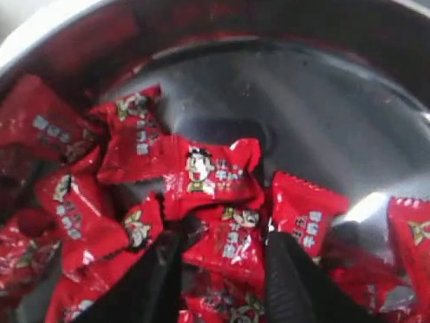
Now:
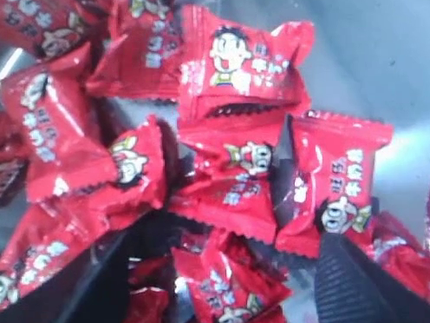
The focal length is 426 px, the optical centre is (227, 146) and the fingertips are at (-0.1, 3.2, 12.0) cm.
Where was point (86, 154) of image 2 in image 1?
[104, 230]
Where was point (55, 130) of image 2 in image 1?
[79, 215]
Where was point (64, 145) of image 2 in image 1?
[88, 225]
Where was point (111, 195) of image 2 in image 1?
[126, 258]
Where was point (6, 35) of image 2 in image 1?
[39, 152]
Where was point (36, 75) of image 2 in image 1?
[62, 176]
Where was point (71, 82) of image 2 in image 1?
[88, 177]
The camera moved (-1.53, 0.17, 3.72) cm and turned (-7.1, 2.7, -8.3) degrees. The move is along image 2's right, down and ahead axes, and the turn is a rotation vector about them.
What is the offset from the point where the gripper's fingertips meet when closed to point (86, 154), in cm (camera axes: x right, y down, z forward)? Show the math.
Match in image 1: (104, 230)
Lens distortion: small
With the camera's turn undone = (104, 230) rotated by (7.1, -2.7, 8.3) degrees = (77, 157)
Parallax in x = 77 - 86 = -9 px, too small to triangulate
Estimated depth ~ 11.8 cm
Right of the camera = (x - centre x) * depth / focal length = (86 - 227) * 11.8 / 426 = -3.9 cm
Down from the camera = (y - centre y) * depth / focal length = (154 - 146) * 11.8 / 426 = 0.2 cm
From the fingertips = (right, down, depth) - fingertips = (-3.9, 0.2, 11.8) - (-0.1, 3.2, 12.0) = (-3.8, -3.0, -0.2) cm
Between the fingers? no
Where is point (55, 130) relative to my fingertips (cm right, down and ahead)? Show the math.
Match in image 1: (79, 215)
Lens distortion: small, but the point shifts too little to triangulate reliably
Estimated depth ~ 11.6 cm
Right of the camera = (x - centre x) * depth / focal length = (55 - 227) * 11.6 / 426 = -4.7 cm
Down from the camera = (y - centre y) * depth / focal length = (130 - 146) * 11.6 / 426 = -0.4 cm
From the fingertips = (right, down, depth) - fingertips = (-4.7, -0.4, 11.6) - (-0.1, 3.2, 12.0) = (-4.6, -3.6, -0.4) cm
Between the fingers? no
